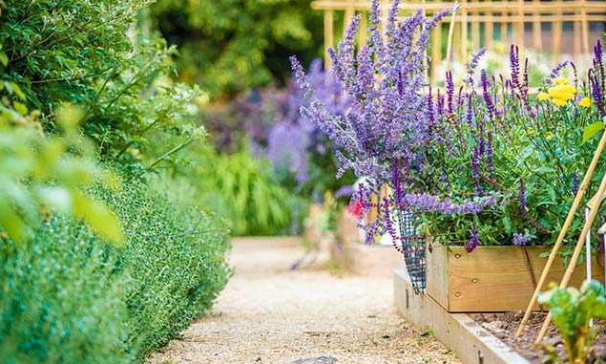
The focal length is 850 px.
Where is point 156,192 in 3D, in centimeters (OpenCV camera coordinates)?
(-80, 6, 466)

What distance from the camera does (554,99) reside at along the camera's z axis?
11.1 ft

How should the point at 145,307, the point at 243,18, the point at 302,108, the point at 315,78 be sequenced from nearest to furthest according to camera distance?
the point at 145,307 → the point at 302,108 → the point at 315,78 → the point at 243,18

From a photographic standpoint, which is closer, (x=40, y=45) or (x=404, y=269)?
(x=40, y=45)

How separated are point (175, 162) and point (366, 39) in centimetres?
135

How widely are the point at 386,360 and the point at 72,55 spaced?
182cm

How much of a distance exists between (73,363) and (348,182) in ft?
16.9

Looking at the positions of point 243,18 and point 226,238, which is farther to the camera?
point 243,18

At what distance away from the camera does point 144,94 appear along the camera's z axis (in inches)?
218

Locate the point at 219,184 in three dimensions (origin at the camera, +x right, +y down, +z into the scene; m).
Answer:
(-1.13, 0.04, 11.60)

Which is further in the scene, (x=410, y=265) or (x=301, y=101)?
(x=301, y=101)

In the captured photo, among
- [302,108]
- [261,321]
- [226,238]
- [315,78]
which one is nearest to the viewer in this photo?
[302,108]

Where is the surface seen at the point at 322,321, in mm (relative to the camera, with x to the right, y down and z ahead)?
(103, 750, 4575)

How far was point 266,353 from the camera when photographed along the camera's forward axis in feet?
11.9

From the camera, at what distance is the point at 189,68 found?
1430 centimetres

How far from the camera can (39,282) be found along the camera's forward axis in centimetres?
228

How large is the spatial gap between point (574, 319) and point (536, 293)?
8.5 inches

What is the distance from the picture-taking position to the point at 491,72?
763cm

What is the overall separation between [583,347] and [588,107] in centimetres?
126

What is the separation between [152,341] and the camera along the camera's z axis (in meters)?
3.29

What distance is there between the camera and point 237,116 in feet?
41.9

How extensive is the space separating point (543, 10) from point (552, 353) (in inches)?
227

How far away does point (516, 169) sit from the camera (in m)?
3.39
